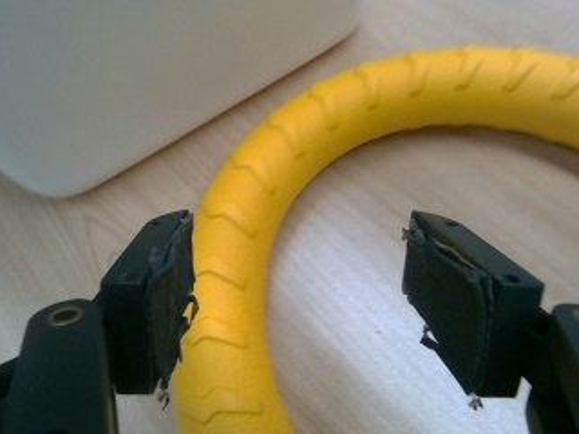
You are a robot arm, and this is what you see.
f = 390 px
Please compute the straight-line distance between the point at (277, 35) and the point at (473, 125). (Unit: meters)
Roughly 0.125 meters in a straight line.
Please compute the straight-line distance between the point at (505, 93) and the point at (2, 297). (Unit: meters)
Roughly 0.290 meters in a straight line.
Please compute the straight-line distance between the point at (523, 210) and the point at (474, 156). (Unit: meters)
Roughly 0.039 meters in a straight line.
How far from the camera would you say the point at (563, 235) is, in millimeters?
Approximately 205 millimeters.
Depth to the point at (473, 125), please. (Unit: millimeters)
Looks like 237 millimeters.
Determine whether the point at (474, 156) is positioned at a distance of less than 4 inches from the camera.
Nope.
